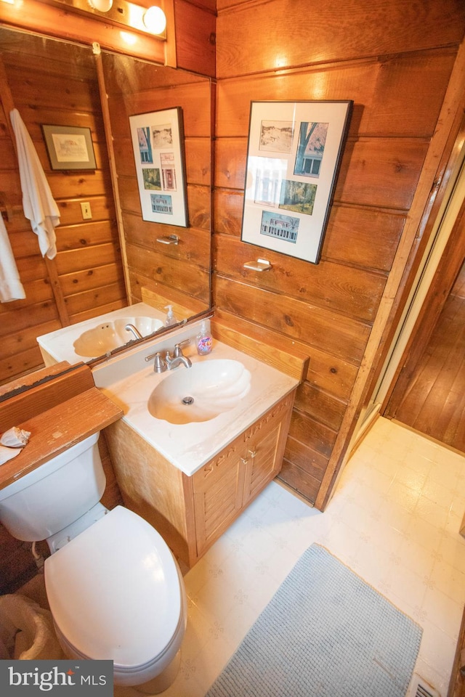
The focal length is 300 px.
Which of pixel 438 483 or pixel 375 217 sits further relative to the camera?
pixel 438 483

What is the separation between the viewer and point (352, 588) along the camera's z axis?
137 cm

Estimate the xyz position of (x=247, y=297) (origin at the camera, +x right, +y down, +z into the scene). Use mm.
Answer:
(70, -240, 1412)

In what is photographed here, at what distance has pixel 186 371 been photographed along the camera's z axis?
137cm

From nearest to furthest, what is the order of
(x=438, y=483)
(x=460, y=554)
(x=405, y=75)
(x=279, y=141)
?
1. (x=405, y=75)
2. (x=279, y=141)
3. (x=460, y=554)
4. (x=438, y=483)

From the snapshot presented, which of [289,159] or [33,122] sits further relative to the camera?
[289,159]

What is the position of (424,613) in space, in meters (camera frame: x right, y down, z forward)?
(0.84, 1.15, 1.31)

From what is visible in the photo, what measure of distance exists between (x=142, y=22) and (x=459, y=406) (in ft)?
9.34

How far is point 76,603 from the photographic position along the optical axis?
0.90m

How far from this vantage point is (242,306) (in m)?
1.46

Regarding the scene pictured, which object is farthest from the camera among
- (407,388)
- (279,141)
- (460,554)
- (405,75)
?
(407,388)

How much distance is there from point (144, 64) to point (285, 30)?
48 centimetres

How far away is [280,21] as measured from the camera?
937 mm

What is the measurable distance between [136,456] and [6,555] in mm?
674

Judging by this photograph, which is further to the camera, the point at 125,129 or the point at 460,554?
the point at 460,554

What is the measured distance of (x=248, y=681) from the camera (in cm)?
111

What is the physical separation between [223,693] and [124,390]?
115 centimetres

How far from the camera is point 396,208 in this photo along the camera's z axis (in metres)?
0.91

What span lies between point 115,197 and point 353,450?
1.98 meters

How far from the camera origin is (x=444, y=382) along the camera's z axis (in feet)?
8.42

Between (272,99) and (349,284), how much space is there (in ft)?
2.24

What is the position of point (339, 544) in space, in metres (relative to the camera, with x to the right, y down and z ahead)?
(0.55, 1.00, 1.54)

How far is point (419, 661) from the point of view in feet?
3.85
